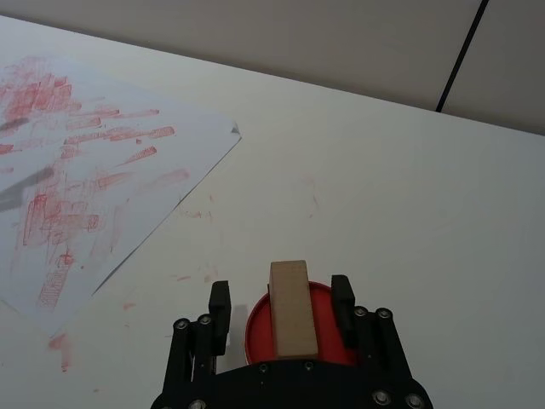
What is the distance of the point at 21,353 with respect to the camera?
188mm

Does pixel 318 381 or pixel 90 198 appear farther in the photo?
pixel 90 198

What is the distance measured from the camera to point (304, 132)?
0.975 feet

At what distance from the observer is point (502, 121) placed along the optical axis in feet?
1.028

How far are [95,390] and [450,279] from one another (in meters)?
0.218

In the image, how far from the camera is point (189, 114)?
311 mm

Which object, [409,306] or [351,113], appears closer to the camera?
[409,306]

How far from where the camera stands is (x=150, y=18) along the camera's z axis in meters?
0.380

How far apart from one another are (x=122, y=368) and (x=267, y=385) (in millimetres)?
119

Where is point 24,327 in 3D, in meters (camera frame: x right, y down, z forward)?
(-0.148, 0.073, 0.196)

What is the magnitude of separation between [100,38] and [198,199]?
29.2 centimetres

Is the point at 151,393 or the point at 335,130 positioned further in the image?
the point at 335,130

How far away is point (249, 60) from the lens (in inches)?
14.61

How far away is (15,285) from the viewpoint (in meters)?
0.212

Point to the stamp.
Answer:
(291, 311)

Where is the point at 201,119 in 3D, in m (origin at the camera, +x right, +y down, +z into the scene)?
(-0.067, -0.078, 0.306)

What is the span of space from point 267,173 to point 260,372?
179 millimetres

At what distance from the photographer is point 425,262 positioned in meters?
0.221
